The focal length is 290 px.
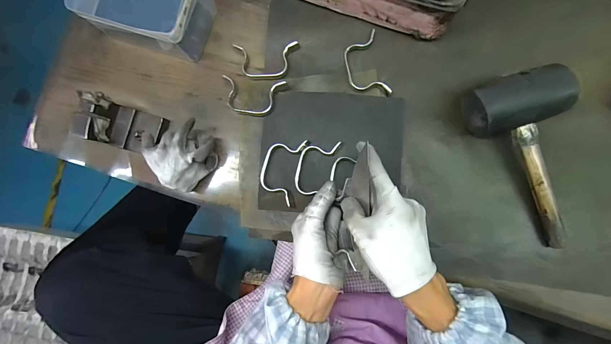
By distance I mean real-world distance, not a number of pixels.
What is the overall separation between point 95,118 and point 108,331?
301 millimetres

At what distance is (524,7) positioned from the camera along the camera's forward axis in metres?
0.441

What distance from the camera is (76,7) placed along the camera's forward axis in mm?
418

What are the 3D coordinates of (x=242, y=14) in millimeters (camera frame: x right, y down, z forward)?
(-103, -258, 473)

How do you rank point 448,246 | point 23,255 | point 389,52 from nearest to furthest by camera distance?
1. point 448,246
2. point 389,52
3. point 23,255

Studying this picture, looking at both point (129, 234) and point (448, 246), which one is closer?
point (448, 246)

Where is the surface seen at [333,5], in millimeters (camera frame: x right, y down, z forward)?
(43, -253, 438)

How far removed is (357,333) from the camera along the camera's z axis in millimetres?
387

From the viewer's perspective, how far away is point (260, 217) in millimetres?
434

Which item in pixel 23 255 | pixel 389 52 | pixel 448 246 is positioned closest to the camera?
pixel 448 246

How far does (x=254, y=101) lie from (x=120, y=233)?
0.294 meters

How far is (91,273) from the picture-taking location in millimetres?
410

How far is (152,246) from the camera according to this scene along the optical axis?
1.578 feet

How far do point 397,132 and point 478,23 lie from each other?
214 mm

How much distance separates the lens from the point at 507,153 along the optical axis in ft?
1.337

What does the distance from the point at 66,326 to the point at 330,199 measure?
0.394m

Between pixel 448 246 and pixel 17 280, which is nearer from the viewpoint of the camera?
pixel 448 246

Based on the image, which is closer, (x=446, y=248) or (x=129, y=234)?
(x=446, y=248)

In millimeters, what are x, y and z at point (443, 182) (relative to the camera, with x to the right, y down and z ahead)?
(198, 15, 412)

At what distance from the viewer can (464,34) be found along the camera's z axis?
1.448 feet

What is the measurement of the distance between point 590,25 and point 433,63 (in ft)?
0.772

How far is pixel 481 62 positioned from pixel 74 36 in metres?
0.667

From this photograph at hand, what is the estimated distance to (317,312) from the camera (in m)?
0.314
